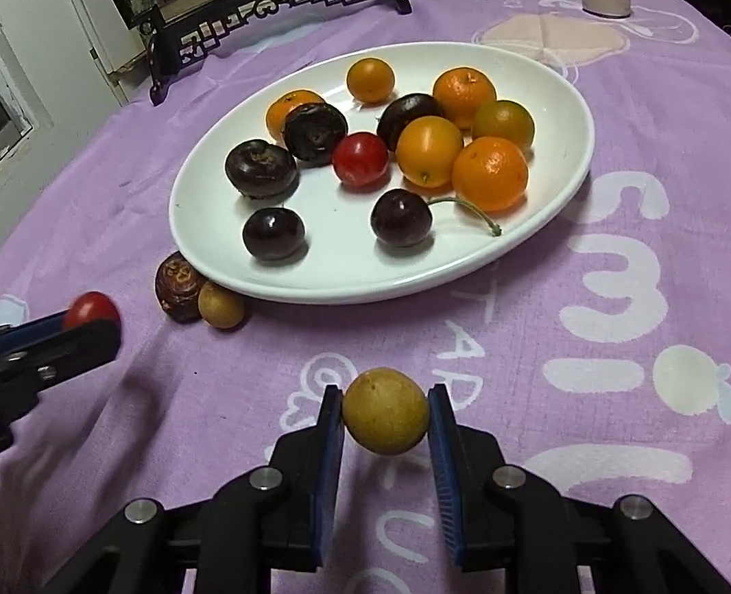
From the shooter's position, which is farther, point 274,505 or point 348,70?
point 348,70

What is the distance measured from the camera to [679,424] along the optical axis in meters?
0.120

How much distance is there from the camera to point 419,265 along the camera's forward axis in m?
0.193

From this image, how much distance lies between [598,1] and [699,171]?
1.118ft

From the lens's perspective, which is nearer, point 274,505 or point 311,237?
point 274,505

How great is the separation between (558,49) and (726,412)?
0.345 metres

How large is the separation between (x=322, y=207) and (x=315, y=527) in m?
0.193

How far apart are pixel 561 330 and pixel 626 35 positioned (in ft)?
1.225

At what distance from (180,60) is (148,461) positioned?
0.607 metres

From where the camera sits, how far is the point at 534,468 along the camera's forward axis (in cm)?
13.2

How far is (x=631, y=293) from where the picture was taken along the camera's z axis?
0.519 feet

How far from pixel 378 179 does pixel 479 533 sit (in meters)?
0.208

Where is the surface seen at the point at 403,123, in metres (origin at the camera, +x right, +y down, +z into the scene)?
(0.020, -0.096, 0.220)

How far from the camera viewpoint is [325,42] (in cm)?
44.1

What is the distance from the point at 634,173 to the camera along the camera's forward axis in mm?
199

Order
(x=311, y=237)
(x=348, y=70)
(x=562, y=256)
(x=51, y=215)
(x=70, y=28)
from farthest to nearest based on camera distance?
(x=70, y=28) > (x=51, y=215) > (x=348, y=70) > (x=311, y=237) > (x=562, y=256)

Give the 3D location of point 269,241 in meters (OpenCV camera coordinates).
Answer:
(-0.047, -0.027, 0.200)

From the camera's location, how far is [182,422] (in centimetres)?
18.1

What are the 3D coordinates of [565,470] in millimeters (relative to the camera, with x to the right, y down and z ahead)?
(69, 62, 127)

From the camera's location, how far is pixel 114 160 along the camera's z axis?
0.410m

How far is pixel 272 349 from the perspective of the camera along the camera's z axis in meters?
0.195

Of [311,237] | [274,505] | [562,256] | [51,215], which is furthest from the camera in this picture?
[51,215]
